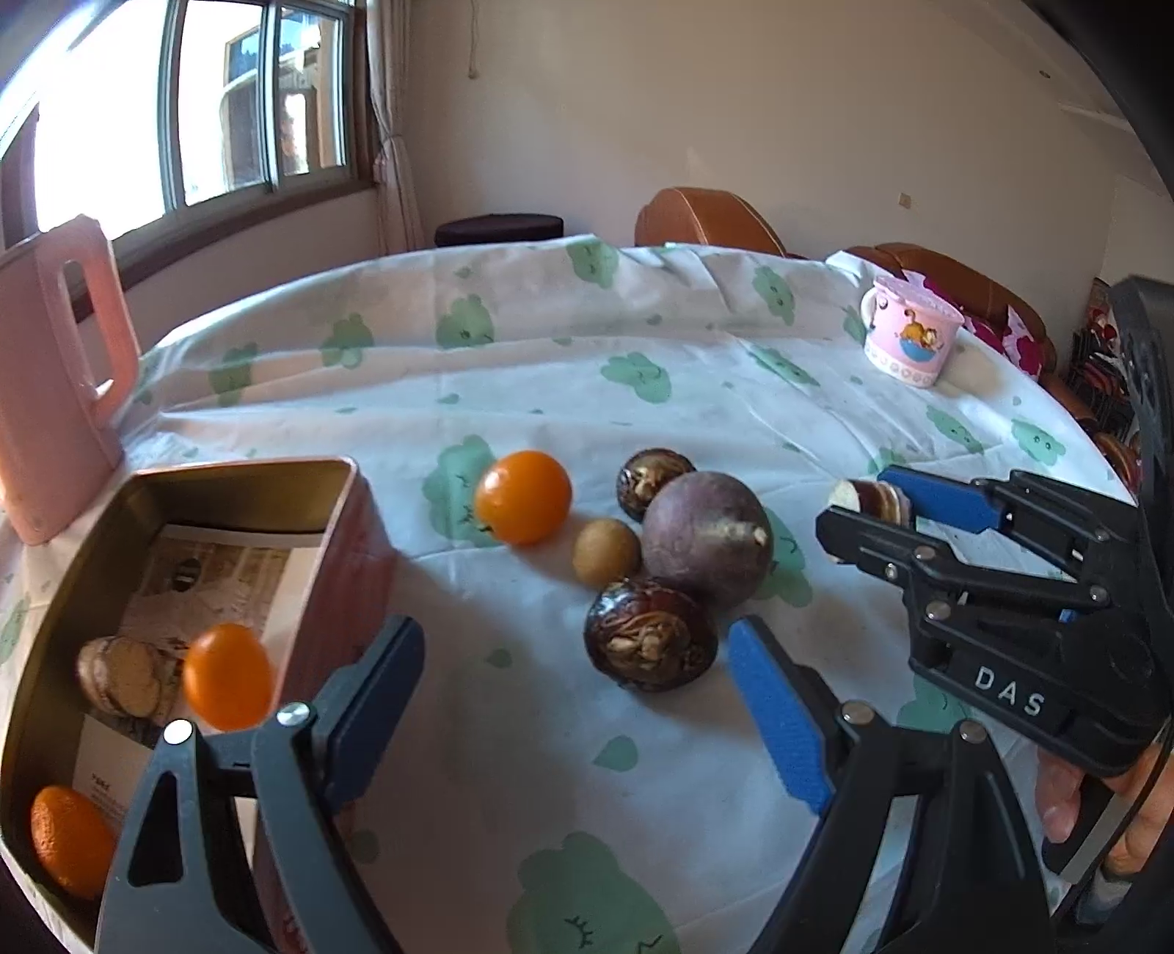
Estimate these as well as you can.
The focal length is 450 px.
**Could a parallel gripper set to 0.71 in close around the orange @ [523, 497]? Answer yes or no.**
No

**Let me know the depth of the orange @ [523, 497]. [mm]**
166 mm

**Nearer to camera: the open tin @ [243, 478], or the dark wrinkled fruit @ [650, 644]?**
The dark wrinkled fruit

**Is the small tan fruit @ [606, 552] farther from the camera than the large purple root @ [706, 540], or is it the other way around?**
The small tan fruit

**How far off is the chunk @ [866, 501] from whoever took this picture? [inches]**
5.4 in

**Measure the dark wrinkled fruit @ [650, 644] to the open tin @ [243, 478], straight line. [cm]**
16.7 cm

